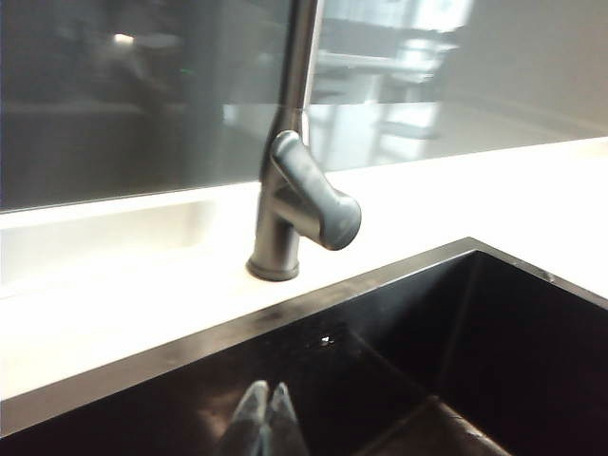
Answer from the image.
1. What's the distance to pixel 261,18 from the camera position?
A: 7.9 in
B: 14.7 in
B
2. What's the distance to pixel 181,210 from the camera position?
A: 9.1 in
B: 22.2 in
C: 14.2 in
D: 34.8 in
C
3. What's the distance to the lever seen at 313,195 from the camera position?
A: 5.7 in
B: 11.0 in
B
